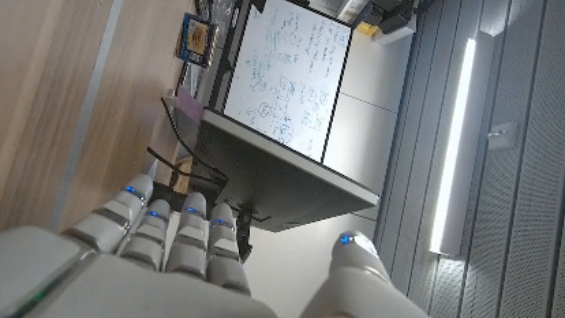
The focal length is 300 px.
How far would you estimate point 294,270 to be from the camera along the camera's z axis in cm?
224.5

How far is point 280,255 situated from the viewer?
222.9 centimetres

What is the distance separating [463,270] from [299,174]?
152.0 centimetres

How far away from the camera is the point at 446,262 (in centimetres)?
177.7

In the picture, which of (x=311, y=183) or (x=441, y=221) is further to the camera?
(x=441, y=221)

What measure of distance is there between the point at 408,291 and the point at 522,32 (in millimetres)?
1413

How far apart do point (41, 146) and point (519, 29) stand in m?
2.133

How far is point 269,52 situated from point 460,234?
4.821ft

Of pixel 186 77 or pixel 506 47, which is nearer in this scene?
pixel 186 77

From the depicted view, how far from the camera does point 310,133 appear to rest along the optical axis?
2.072 metres

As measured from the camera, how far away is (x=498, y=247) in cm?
155.1

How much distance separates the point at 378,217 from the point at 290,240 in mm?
715

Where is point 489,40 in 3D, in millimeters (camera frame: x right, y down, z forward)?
(1086, -567, 1857)

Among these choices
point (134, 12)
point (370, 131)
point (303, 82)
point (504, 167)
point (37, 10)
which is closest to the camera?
point (37, 10)

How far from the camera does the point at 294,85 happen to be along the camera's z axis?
6.673ft

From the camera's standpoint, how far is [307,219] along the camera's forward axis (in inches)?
29.01

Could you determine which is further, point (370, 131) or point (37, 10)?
point (370, 131)

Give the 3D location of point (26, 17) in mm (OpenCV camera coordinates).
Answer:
(-134, -68, 153)

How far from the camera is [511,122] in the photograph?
165.8 cm

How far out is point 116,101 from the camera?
30.8 cm

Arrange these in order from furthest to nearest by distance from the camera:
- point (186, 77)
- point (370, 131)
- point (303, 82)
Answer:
1. point (370, 131)
2. point (303, 82)
3. point (186, 77)

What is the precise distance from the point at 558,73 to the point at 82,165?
75.18 inches

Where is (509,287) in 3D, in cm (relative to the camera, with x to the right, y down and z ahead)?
(101.8, 54.7, 145.0)
